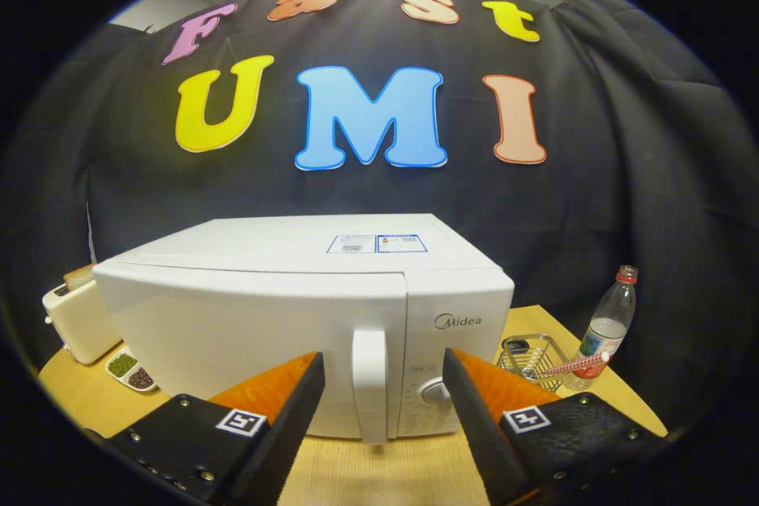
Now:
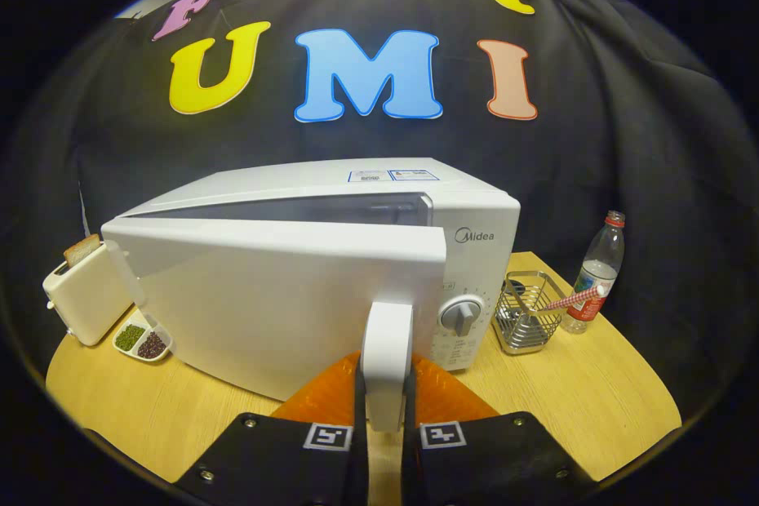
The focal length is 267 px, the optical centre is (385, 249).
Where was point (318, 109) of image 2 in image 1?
[319, 157]
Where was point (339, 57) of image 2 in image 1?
[340, 99]
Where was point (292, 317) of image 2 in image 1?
hidden
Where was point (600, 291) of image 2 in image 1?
[605, 355]
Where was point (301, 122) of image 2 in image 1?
[302, 170]
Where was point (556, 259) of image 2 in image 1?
[564, 309]
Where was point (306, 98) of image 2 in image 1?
[307, 143]
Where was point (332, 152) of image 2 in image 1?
[333, 201]
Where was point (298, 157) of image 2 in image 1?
[299, 204]
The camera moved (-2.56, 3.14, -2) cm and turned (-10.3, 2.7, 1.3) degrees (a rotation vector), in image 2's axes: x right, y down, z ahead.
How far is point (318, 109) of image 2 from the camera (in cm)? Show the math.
In image 1: (319, 157)
Lens distortion: too large to triangulate
Estimated depth ≈ 51.4 cm
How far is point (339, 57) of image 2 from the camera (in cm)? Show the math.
In image 1: (340, 99)
Lens distortion: too large to triangulate
Estimated depth ≈ 45.4 cm
